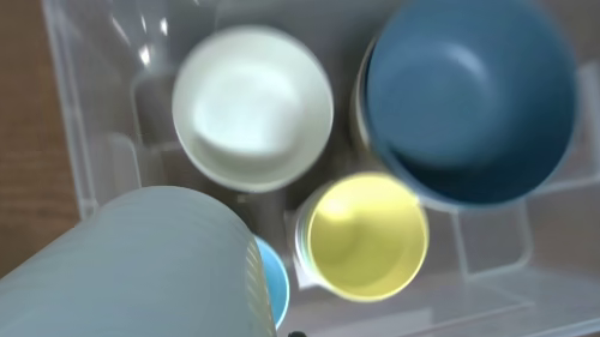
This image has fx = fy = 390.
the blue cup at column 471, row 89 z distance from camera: 0.35 meters.
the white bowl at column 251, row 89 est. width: 0.12 meters.
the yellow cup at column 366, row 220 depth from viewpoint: 0.31 meters.
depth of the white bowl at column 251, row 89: 0.31 meters.
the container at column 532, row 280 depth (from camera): 0.39 meters.
